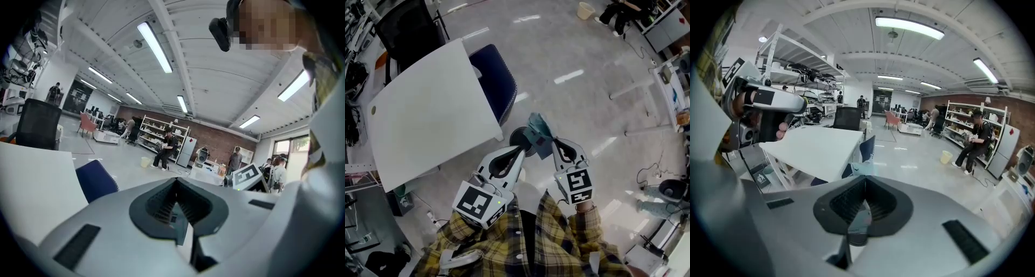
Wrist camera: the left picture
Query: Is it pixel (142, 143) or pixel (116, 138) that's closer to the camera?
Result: pixel (116, 138)
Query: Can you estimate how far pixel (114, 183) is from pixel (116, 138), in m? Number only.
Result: 3.60
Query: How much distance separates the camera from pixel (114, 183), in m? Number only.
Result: 0.29
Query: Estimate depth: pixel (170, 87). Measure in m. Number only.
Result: 2.76
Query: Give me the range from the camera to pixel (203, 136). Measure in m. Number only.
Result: 4.19
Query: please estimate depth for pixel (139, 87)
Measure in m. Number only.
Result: 3.37
